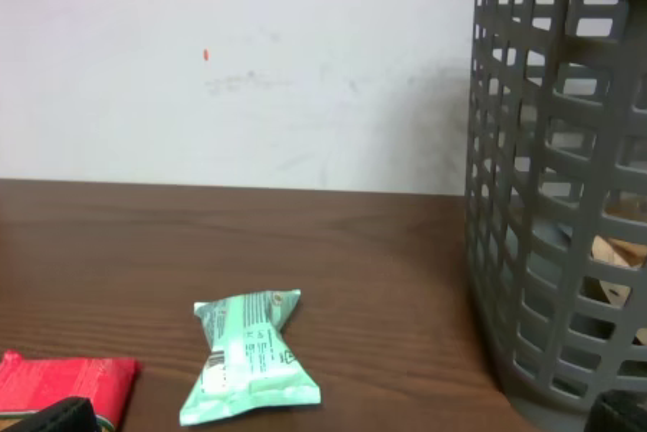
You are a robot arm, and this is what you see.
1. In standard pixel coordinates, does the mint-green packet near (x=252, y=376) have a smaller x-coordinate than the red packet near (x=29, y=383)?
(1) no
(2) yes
(1)
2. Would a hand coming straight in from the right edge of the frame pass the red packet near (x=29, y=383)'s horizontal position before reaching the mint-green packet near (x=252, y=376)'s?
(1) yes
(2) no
(2)
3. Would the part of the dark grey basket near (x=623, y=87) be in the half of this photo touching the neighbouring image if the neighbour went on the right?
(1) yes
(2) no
(1)
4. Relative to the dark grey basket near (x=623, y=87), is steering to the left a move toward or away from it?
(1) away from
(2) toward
(1)
